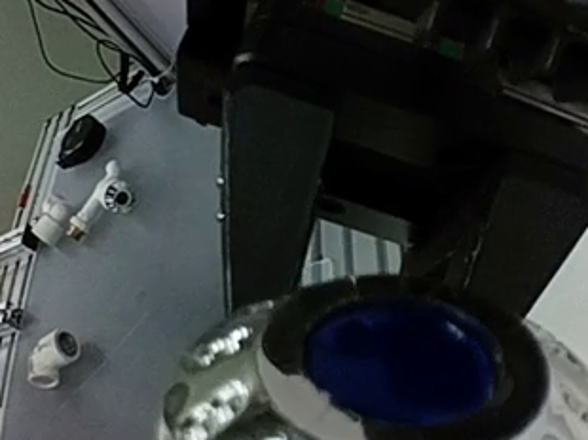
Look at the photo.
the surface at (x=44, y=298) distance to camera - 77.9 cm.
the surface at (x=179, y=270) distance to camera - 66.4 cm.
the surface at (x=298, y=126) distance to camera - 11.1 cm.
